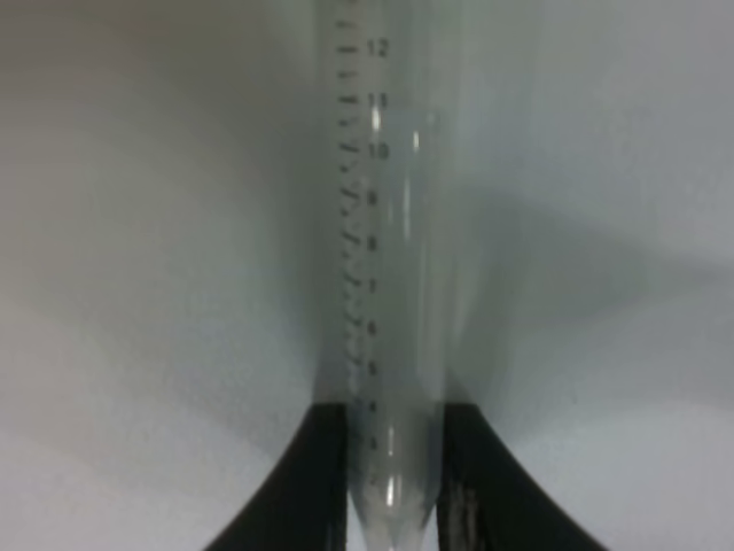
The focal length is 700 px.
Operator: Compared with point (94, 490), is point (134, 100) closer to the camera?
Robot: yes
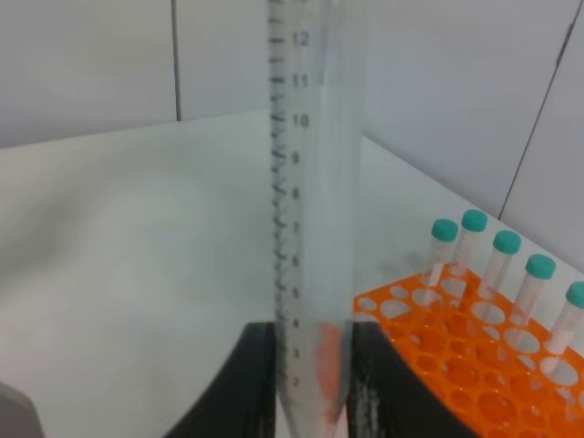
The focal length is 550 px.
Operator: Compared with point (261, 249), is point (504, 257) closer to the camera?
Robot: yes
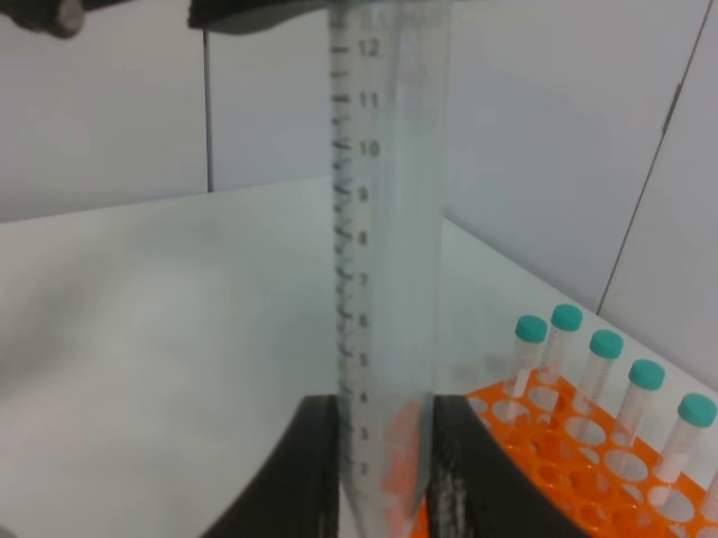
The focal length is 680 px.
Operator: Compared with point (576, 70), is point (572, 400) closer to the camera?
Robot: yes
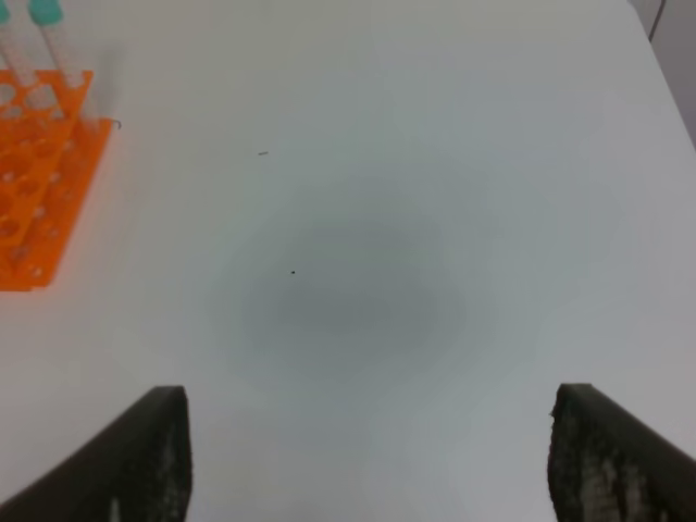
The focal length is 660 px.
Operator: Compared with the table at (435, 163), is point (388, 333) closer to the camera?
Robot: yes
